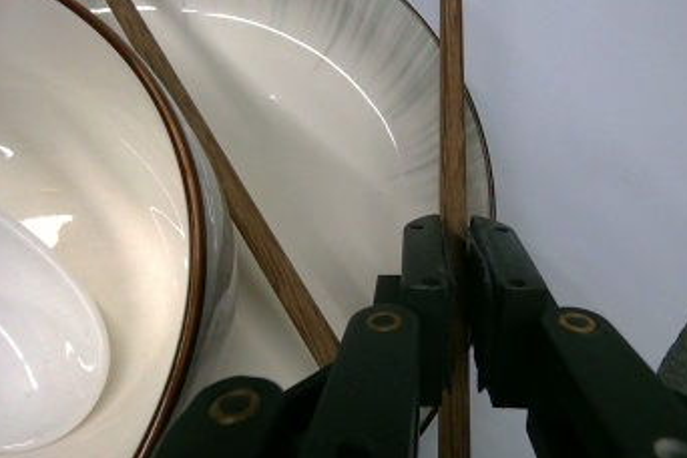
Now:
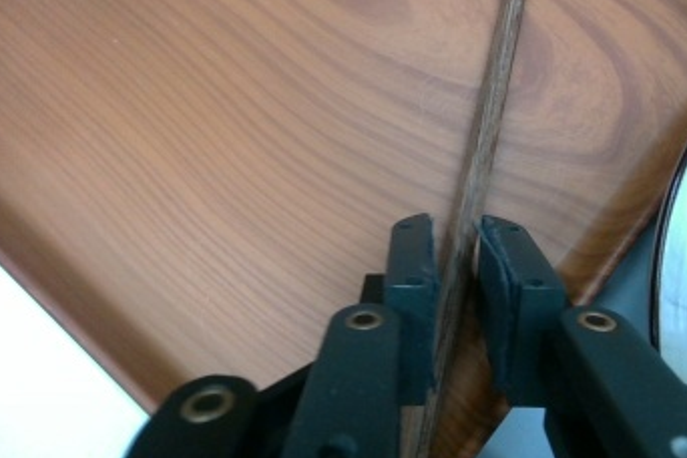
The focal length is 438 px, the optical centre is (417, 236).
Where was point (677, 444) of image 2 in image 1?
on the gripper
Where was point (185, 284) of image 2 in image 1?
out of view
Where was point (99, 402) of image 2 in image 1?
out of view
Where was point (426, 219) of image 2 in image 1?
on the gripper
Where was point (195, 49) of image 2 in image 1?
out of view
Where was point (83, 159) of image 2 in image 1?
out of view
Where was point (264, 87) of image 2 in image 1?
out of view
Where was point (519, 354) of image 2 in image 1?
on the gripper
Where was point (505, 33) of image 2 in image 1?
out of view
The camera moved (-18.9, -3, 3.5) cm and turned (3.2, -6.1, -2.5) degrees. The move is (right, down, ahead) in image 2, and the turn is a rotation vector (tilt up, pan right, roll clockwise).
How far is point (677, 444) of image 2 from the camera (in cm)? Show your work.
In image 1: it moves with the camera, so can't triangulate
Depth: about 4.7 cm
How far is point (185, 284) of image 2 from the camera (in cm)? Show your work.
In image 1: out of view, so can't triangulate
Depth: about 11.2 cm
